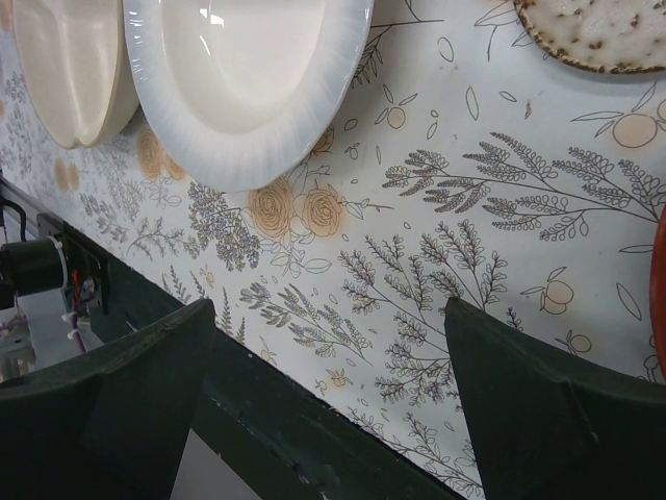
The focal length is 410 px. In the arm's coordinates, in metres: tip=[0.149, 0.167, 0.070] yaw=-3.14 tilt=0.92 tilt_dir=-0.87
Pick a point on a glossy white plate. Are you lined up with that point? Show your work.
Glossy white plate: pixel (241, 80)
Where the gripper would land if it went straight down: (412, 274)
Error right in the picture: about -0.103 m
Error up in the picture: about 0.096 m
Picture right, in the arm's axes = (cos(yaw), sin(yaw)) = (cos(-3.14), sin(-3.14)) = (-1.000, -0.002)
Picture up, in the arm's axes = (-sin(yaw), cos(yaw)) = (0.002, -1.000)
Move = error right * picture right + error up * picture up = -0.103 * (-1.000, -0.002) + 0.096 * (0.002, -1.000) = (0.103, -0.096) m
New position = tip + move = (0.149, 0.167) + (0.103, -0.096) = (0.252, 0.071) m
Length of the move = sqrt(0.103^2 + (-0.096)^2) = 0.141 m
Lined up (within 0.02 m)? 0.141 >= 0.02, so no
